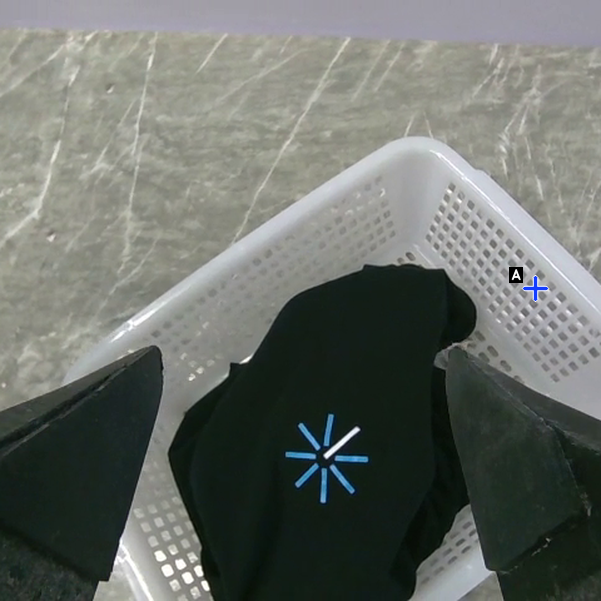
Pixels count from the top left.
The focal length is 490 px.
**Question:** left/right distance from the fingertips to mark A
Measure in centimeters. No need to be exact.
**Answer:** right: 16

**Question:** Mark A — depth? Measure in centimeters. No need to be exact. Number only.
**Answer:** 35

